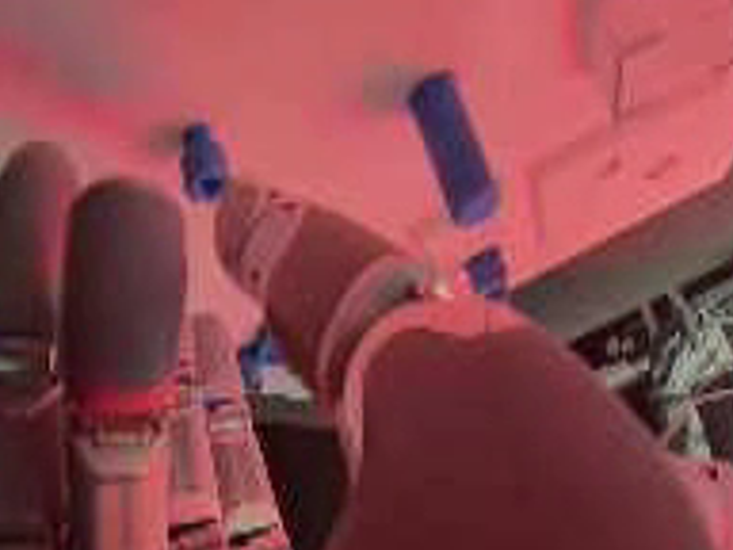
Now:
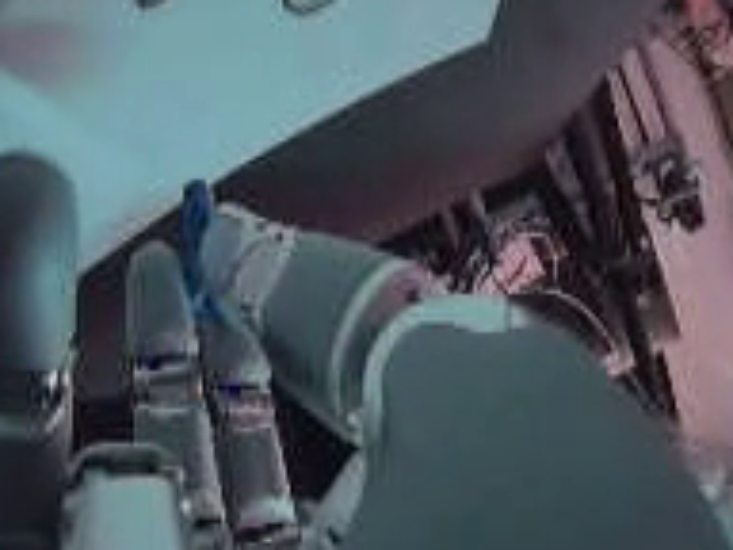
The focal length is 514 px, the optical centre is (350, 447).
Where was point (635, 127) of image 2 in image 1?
out of view
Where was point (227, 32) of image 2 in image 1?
[612, 183]
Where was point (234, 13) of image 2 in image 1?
[620, 175]
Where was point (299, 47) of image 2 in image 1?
[635, 190]
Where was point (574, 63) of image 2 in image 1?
out of view
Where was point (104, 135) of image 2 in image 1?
[538, 228]
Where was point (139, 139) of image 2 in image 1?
[547, 232]
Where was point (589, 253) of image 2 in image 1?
out of view
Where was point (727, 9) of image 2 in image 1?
out of view
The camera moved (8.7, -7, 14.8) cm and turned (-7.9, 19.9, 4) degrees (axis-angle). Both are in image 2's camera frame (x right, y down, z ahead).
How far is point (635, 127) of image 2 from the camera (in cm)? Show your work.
Match in image 1: out of view, so can't triangulate
Depth ≈ 217.7 cm
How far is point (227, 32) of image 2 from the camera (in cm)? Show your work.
Match in image 1: (612, 183)
Lens distortion: too large to triangulate
Depth ≈ 13.7 cm
